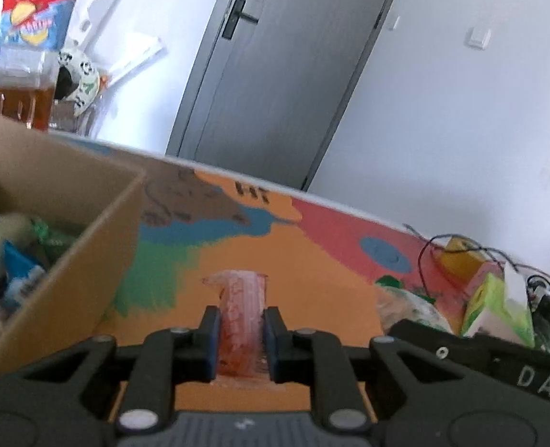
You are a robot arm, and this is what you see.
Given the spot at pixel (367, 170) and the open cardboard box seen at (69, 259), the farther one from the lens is the spot at pixel (367, 170).
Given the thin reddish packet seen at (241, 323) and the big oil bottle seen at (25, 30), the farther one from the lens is the big oil bottle.
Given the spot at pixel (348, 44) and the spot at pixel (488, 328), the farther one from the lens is the spot at pixel (348, 44).
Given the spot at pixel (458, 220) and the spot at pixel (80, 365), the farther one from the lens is the spot at pixel (458, 220).
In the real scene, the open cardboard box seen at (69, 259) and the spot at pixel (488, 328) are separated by 44.7 cm, point to point.
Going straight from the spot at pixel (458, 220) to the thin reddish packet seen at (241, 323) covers 112.3 cm.
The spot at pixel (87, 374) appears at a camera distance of 6.9 cm.
